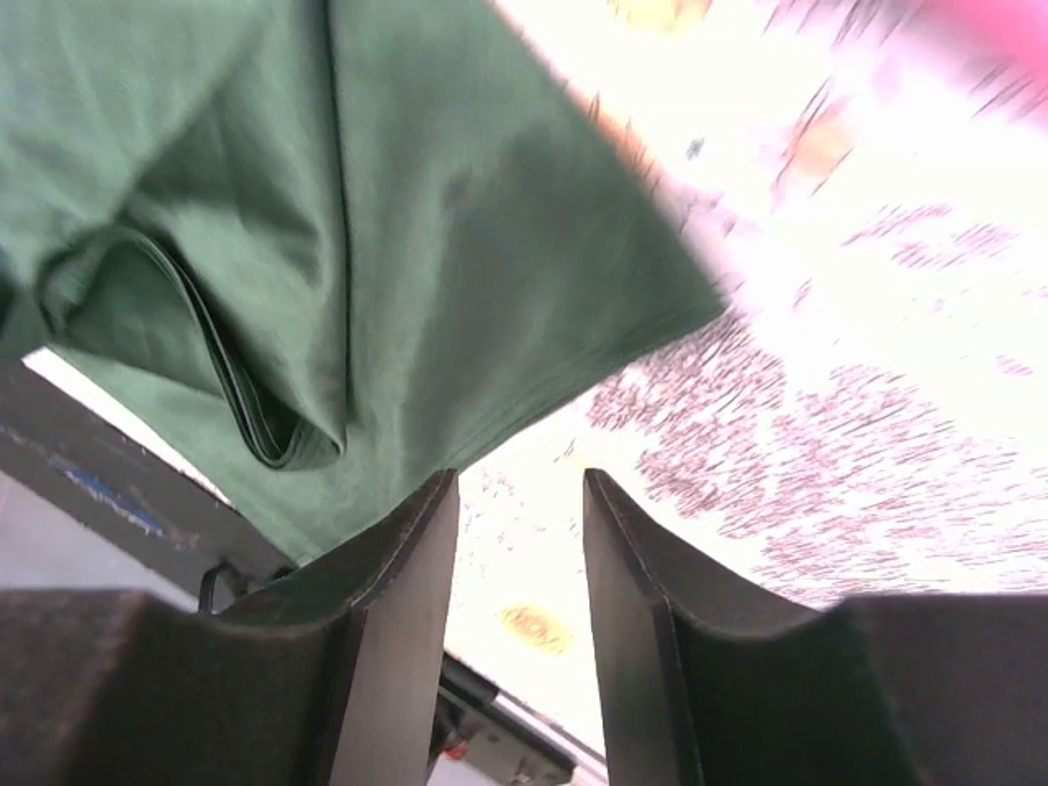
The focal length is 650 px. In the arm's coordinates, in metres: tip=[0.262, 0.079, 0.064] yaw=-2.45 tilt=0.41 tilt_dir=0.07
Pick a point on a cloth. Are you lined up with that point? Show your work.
Cloth: pixel (333, 236)
Going straight down, the gripper lands at: (576, 371)
Offset right in the picture ≈ -0.071 m
Offset up in the picture ≈ 0.034 m
Picture right, in the arm's axes = (cos(yaw), sin(yaw)) = (cos(-2.45), sin(-2.45)) = (-0.770, -0.638)
Picture up, in the arm's axes = (-sin(yaw), cos(yaw)) = (0.638, -0.770)
Move = offset right × picture right + offset up × picture up = -0.071 × (-0.770, -0.638) + 0.034 × (0.638, -0.770) = (0.076, 0.019) m
Target = tip + move = (0.262, 0.079) + (0.076, 0.019) = (0.338, 0.098) m
Length of the move = √(0.076² + 0.019²) = 0.078 m
Lined up (within 0.02 m)? 0.078 ≥ 0.02, so no
